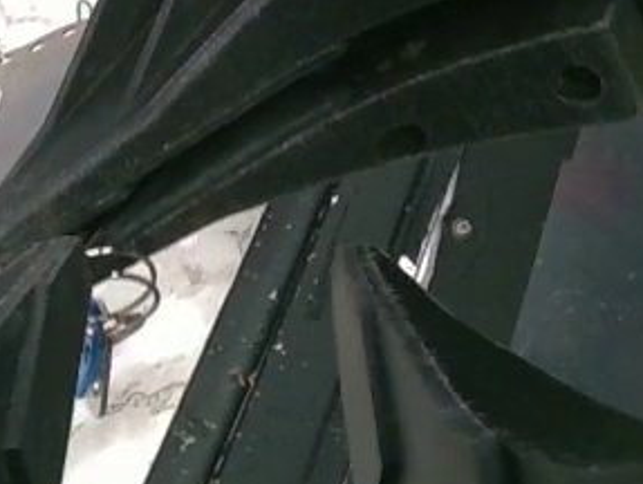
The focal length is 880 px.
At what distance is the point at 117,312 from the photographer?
45.1 cm

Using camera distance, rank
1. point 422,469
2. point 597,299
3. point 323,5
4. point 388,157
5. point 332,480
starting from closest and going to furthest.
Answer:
point 422,469, point 323,5, point 388,157, point 332,480, point 597,299

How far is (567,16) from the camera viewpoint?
0.472 feet

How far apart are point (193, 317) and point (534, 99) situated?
0.33 meters

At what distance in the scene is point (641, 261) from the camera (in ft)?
1.76

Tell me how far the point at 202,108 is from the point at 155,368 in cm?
31.8

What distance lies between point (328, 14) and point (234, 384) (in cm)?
34.1

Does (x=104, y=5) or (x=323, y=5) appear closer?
(x=323, y=5)

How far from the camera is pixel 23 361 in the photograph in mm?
106

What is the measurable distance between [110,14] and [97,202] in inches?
1.85

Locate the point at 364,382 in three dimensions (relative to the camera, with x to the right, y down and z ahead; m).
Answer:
(0.006, 0.019, 0.123)

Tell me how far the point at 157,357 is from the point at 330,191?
0.438ft

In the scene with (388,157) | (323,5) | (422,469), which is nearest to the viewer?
(422,469)

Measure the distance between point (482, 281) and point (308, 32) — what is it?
0.38 metres

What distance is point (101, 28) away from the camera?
18.1cm

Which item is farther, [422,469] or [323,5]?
[323,5]

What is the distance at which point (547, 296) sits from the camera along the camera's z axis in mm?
516

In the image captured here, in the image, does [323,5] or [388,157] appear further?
[388,157]

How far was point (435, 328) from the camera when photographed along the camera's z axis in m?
0.10

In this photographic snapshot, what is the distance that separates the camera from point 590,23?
14.1 cm

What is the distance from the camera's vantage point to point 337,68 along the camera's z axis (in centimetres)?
16.4

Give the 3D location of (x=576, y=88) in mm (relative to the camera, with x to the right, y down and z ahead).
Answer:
(43, -27, 152)

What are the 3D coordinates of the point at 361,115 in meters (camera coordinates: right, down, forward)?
(0.007, -0.023, 0.159)
